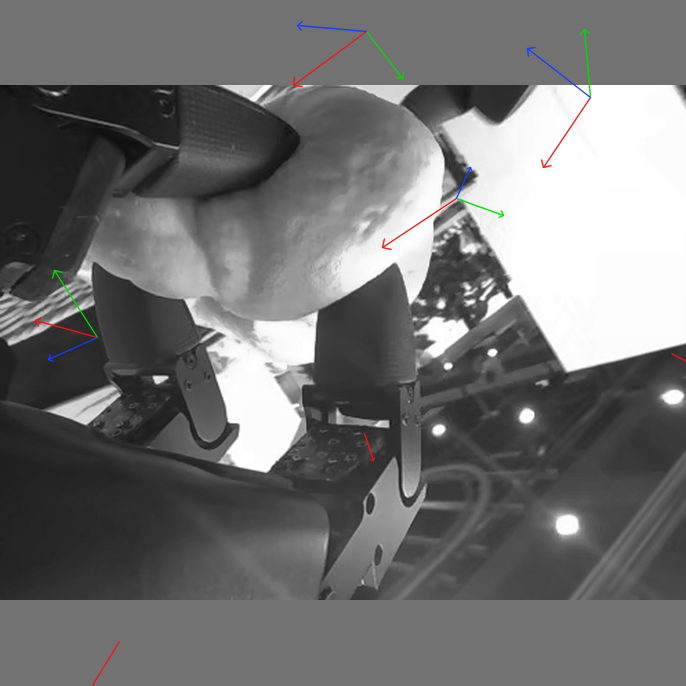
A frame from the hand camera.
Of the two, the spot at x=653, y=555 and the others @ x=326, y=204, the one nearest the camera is the others @ x=326, y=204.
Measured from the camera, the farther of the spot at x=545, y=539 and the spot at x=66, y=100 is the spot at x=545, y=539.
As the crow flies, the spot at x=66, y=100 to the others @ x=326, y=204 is 0.04 m.
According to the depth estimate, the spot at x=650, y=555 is 2.98 m from the camera.
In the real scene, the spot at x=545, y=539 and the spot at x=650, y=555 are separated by 0.76 m, point to point.
